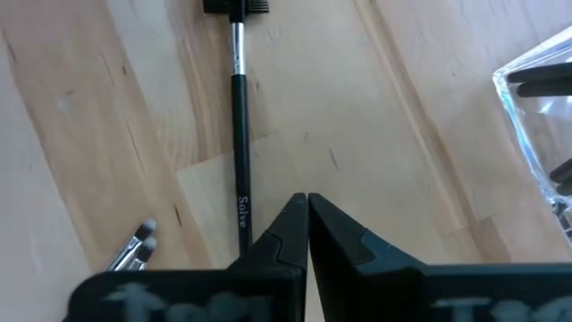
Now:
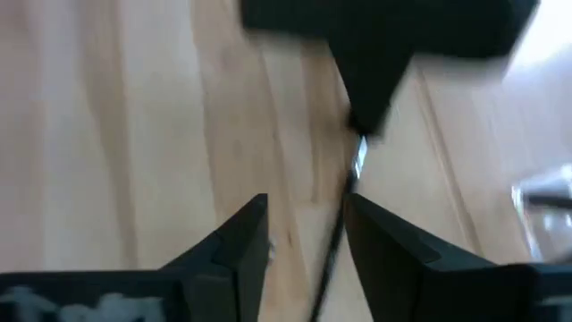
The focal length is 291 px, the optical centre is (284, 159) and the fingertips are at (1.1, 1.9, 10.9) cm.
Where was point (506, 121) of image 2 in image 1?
out of view
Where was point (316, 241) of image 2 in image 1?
[219, 210]
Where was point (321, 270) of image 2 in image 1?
[238, 251]
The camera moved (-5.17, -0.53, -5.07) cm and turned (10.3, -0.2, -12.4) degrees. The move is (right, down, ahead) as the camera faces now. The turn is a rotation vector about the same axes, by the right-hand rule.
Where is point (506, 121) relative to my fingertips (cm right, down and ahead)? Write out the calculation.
In image 1: out of view, so can't triangulate
Depth ~ 18.4 cm
Right of the camera ~ 14.2 cm
Down from the camera ~ -2.4 cm
Offset = (right, down, depth) - fingertips = (14.2, -2.4, 18.4) - (1.1, 1.9, 10.9) = (13.1, -4.3, 7.5) cm
Would closing now pinch that exact spot? no
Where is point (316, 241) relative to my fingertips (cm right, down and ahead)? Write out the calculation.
In image 1: (219, 210)
Lens distortion: small
Corrected for the turn = (219, 210) rotated by (-10.3, 0.2, 12.4) degrees = (202, 250)
Disparity in x = 202 - 316 = -114 px
Pixels from centre = 202 - 284 = -82 px
Depth = (focal length * move right - pixels from centre * move ahead) / disparity = (291 * (-5.17) - (-82) * (-5.07)) / (-114) = (-1504.47 - 415.74) / (-114) = -1920.21 / (-114) = 16.8 cm
Right of the camera = (x - centre x) * depth / focal length = (316 - 284) * 16.8 / 291 = 1.8 cm
Down from the camera = (y - centre y) * depth / focal length = (241 - 159) * 16.8 / 291 = 4.7 cm
Offset = (right, down, depth) - fingertips = (1.8, 4.7, 16.8) - (1.1, 1.9, 10.9) = (0.7, 2.8, 5.9) cm
Would closing now pinch that exact spot? no
